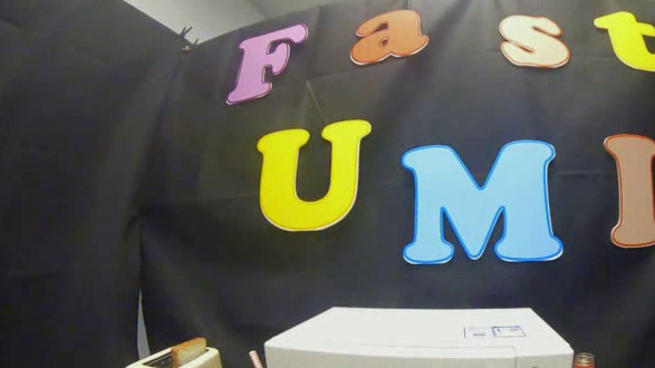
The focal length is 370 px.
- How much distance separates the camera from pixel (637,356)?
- about 19 inches
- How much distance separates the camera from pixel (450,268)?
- about 28 inches
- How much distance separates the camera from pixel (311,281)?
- about 33 inches
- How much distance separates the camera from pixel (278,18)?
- about 48 inches
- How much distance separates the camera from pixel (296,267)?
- about 34 inches
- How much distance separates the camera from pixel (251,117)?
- about 42 inches
